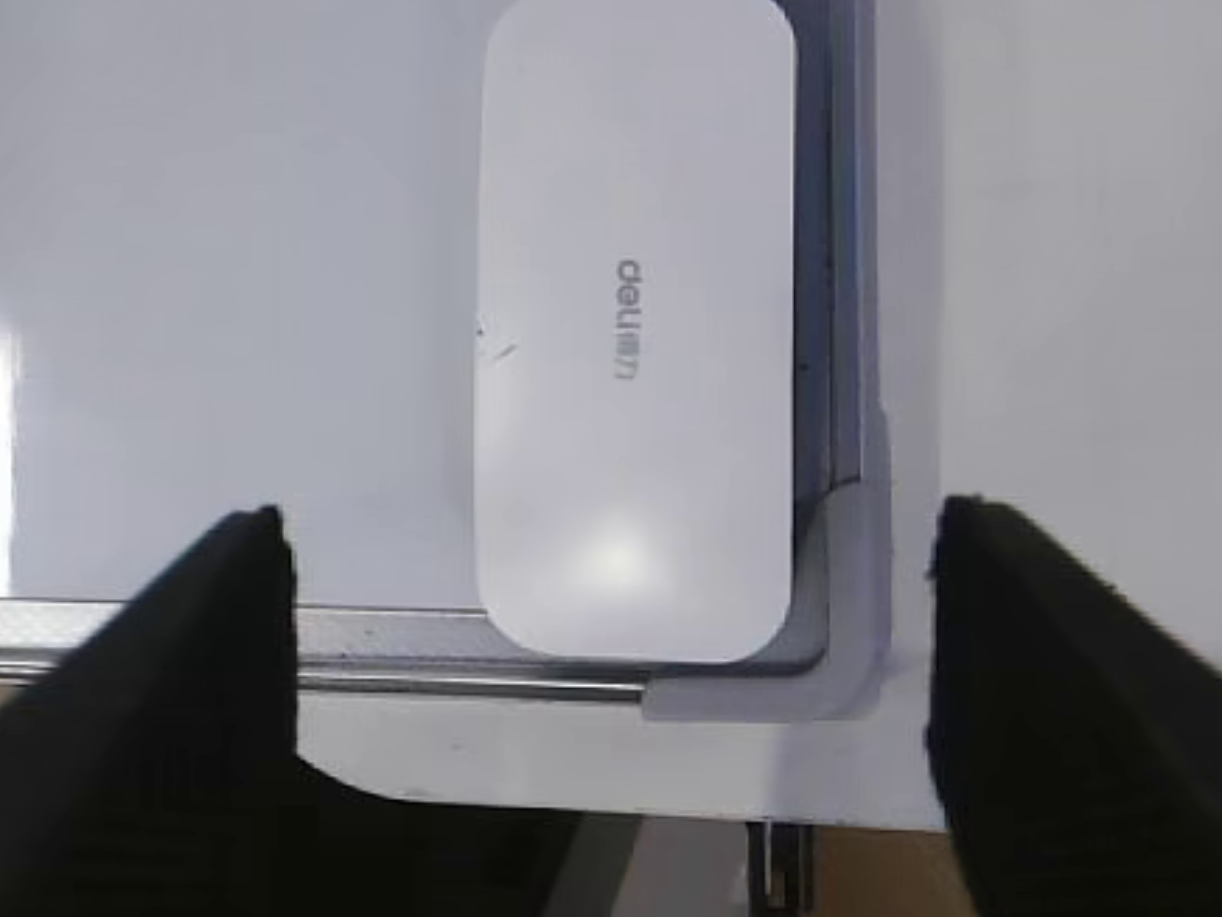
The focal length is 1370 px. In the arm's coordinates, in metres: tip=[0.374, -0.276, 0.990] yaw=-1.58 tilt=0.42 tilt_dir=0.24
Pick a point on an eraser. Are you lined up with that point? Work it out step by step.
Eraser: pixel (637, 315)
Spot straight below the gripper: (672, 427)
Gap right in the picture ≈ -0.007 m
Gap up in the picture ≈ 0.022 m
Picture right, in the arm's axes = (cos(yaw), sin(yaw)) = (cos(-1.58), sin(-1.58)) = (-0.009, -1.000)
Picture up, in the arm's axes = (-sin(yaw), cos(yaw)) = (1.000, -0.009)
Move = gap right × picture right + gap up × picture up = -0.007 × (-0.009, -1.000) + 0.022 × (1.000, -0.009) = (0.022, 0.007) m
New position = tip + move = (0.374, -0.276) + (0.022, 0.007) = (0.396, -0.269) m
Length of the move = √(0.022² + 0.007²) = 0.023 m
Lined up (within 0.02 m)? 0.023 ≥ 0.02, so no
